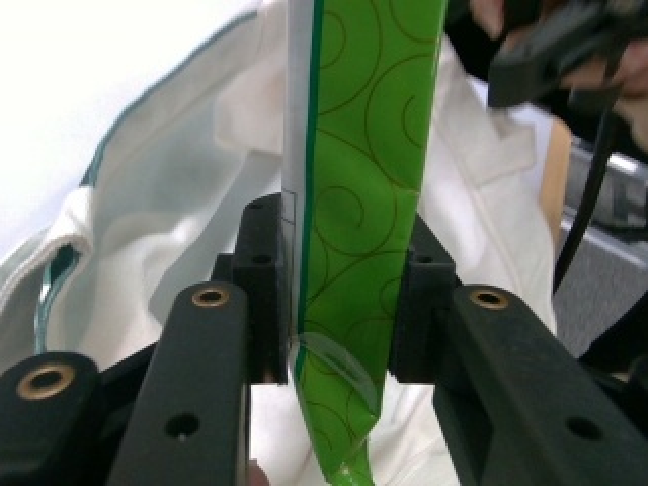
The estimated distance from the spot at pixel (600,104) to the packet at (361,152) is 249 mm.
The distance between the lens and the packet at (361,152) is 77 mm.
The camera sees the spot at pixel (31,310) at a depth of 123 mm.
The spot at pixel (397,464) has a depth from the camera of 179 mm.
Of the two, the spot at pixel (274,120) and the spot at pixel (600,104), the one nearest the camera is the spot at pixel (600,104).
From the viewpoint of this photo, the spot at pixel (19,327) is 122 mm away.
